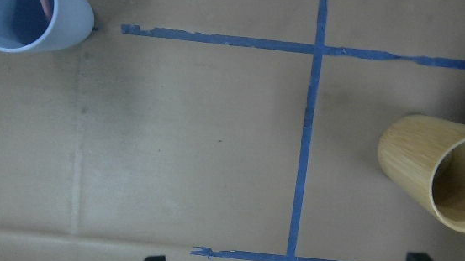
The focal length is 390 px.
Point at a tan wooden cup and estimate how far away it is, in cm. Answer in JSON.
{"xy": [451, 173], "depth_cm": 40.5}
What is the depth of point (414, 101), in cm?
41.8
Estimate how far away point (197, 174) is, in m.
0.430
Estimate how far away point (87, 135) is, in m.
0.425
